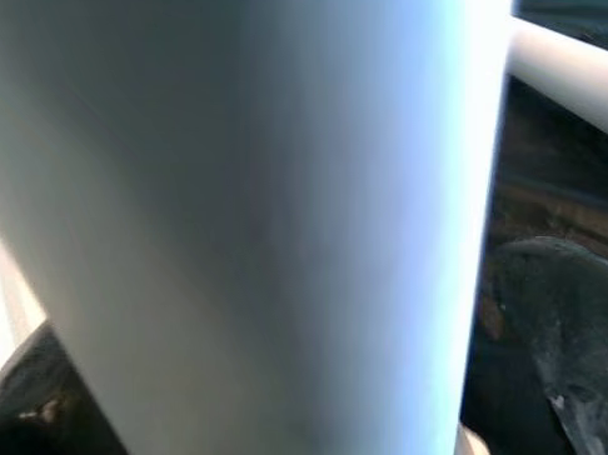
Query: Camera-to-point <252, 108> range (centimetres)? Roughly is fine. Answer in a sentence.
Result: Point <252, 108> appears at a camera distance of 4 cm.
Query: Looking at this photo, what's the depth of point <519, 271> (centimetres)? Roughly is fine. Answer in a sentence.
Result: The depth of point <519, 271> is 8 cm.
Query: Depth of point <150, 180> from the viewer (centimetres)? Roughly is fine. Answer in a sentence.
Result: The estimated depth of point <150, 180> from the camera is 4 cm.
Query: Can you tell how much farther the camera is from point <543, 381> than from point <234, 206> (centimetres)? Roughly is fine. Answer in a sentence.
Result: Compared with point <234, 206>, point <543, 381> is farther from the lens by 3 cm.
